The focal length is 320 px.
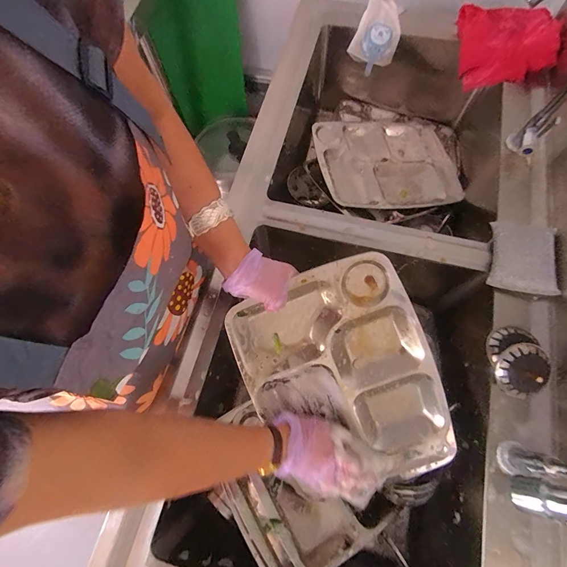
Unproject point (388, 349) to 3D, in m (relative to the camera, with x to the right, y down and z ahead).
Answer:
(0.149, 0.093, 0.452)

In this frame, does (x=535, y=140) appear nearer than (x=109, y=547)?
No

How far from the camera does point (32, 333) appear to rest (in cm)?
18.0

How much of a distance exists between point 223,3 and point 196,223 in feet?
2.96

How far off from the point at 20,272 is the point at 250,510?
17.41 inches

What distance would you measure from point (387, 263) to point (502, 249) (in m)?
0.25

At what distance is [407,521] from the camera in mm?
591

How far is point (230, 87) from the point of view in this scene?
1.04 m

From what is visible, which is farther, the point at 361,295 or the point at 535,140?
the point at 535,140

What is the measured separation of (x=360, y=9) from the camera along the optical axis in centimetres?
70.1

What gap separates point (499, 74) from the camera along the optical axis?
0.67 meters

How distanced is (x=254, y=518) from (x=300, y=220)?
1.515ft

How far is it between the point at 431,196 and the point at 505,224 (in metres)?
0.21

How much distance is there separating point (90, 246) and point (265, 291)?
0.736ft

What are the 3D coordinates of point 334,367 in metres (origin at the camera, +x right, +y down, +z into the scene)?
(0.071, 0.117, 0.441)

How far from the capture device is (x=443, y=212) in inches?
29.94

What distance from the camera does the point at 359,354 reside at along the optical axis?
457mm

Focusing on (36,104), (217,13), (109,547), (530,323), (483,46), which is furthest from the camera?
(217,13)

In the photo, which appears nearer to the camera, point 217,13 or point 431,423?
point 431,423

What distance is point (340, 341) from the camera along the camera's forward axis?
0.44 meters

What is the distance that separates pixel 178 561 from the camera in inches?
16.51

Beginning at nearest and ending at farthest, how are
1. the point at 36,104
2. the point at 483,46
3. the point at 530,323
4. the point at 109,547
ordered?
the point at 36,104 < the point at 109,547 < the point at 530,323 < the point at 483,46

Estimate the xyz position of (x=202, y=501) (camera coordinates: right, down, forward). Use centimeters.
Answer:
(-13.0, 35.1, 51.3)
